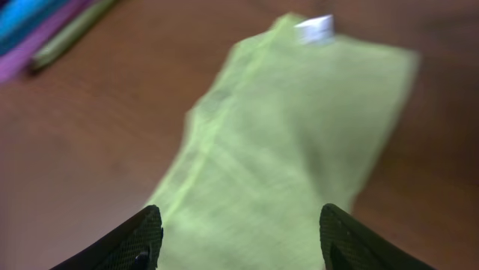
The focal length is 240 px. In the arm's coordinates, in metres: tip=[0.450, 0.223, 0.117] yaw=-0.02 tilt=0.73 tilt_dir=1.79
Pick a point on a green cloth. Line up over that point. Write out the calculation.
Green cloth: at (292, 121)
Spot straight below the gripper: (267, 212)
Gap right in the picture: about 0.025 m
Gap up in the picture: about 0.081 m
Picture right, in the arm's axes = (cos(yaw), sin(yaw)) = (cos(-0.02), sin(-0.02)) = (1.000, -0.020)
Picture up, in the arm's axes = (-sin(yaw), cos(yaw)) = (0.020, 1.000)
Move = gap right * picture right + gap up * picture up = 0.025 * (1.000, -0.020) + 0.081 * (0.020, 1.000) = (0.027, 0.081) m
New position = tip + move = (0.450, 0.223) + (0.027, 0.081) = (0.477, 0.304) m
Length of the move = sqrt(0.027^2 + 0.081^2) = 0.085 m
Lined up to begin with (within 0.02 m)? 0.085 >= 0.02, so no
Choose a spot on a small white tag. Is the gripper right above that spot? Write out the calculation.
Small white tag: at (315, 29)
Spot straight below the gripper: (267, 212)
Gap right in the picture: about 0.054 m
Gap up in the picture: about 0.173 m
Picture right, in the arm's axes = (cos(yaw), sin(yaw)) = (cos(-0.02), sin(-0.02)) = (1.000, -0.020)
Picture up, in the arm's axes = (-sin(yaw), cos(yaw)) = (0.020, 1.000)
Move = gap right * picture right + gap up * picture up = 0.054 * (1.000, -0.020) + 0.173 * (0.020, 1.000) = (0.057, 0.172) m
New position = tip + move = (0.450, 0.223) + (0.057, 0.172) = (0.507, 0.395) m
Length of the move = sqrt(0.057^2 + 0.172^2) = 0.181 m
Lined up (within 0.02 m)? 0.181 >= 0.02, so no
